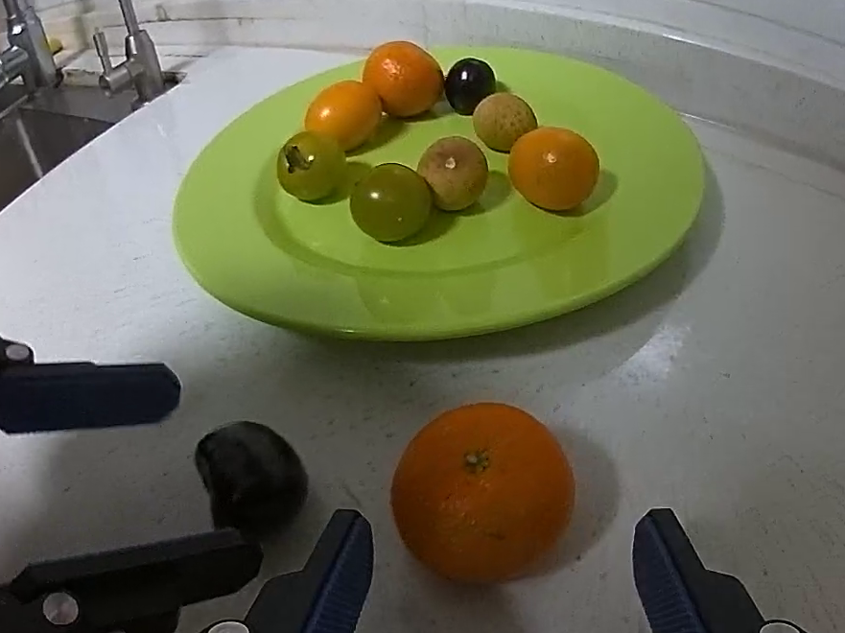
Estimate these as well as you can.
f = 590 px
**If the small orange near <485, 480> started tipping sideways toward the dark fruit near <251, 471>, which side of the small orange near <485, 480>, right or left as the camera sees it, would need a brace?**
left

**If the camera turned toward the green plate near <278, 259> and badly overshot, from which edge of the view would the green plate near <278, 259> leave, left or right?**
right

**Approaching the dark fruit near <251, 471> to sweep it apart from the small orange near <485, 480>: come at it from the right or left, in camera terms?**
right

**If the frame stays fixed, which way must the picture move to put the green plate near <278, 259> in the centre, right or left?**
right

